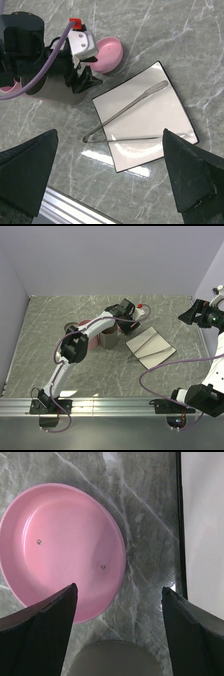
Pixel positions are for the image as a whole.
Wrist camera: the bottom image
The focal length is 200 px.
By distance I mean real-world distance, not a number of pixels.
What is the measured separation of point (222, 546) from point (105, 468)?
0.118 meters

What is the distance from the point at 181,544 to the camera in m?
0.164

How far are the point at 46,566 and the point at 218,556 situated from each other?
0.153 m

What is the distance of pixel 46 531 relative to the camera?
18.5cm

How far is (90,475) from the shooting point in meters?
0.174

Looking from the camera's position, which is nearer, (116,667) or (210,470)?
(210,470)

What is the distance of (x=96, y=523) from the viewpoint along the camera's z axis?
17.7 cm

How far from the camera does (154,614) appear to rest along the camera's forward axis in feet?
0.647

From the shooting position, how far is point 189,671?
8.1 cm

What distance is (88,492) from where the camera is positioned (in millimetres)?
177

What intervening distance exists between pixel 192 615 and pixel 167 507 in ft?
0.361

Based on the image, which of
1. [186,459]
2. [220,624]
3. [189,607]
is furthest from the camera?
[186,459]

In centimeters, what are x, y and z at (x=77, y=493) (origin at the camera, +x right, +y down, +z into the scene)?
(-2.5, -5.1, 14.9)

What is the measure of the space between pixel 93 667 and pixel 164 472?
179 millimetres

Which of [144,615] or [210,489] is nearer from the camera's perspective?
[210,489]

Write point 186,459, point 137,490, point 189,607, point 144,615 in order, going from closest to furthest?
point 189,607 < point 186,459 < point 137,490 < point 144,615

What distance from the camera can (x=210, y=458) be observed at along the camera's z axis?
144 millimetres

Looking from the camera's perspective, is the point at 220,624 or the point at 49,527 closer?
the point at 220,624

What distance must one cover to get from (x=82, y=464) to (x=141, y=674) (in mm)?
189

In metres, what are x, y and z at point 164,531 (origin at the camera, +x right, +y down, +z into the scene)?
(0.047, -0.029, 0.177)

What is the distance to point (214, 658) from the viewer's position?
57 mm

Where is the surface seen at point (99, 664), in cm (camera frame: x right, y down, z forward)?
(-1.1, 9.0, 18.0)

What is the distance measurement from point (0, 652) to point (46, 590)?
0.135 m
